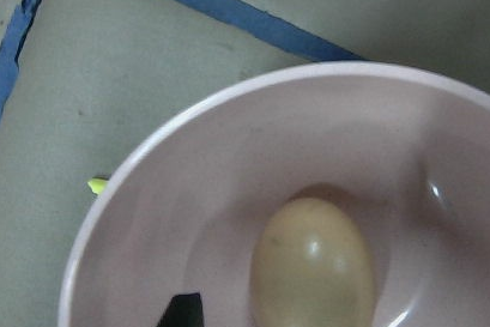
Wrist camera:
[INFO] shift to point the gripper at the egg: 1.7 cm to the left; 0.1 cm up
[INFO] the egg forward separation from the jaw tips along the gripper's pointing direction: 1.8 cm
